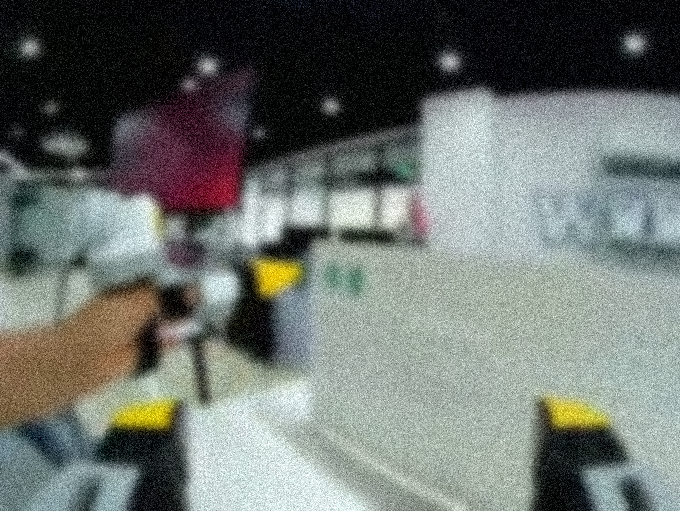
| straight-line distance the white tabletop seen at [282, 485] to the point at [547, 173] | 2.79m |
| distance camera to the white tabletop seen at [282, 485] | 0.38m |
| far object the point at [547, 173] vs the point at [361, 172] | the point at [361, 172] |
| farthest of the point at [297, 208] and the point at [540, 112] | the point at [297, 208] |
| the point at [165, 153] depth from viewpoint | 0.70m |
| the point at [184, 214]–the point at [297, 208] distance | 4.76m |
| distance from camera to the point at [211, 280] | 0.22m |
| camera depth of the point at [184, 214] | 0.69m |
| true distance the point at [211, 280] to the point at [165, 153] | 0.67m |
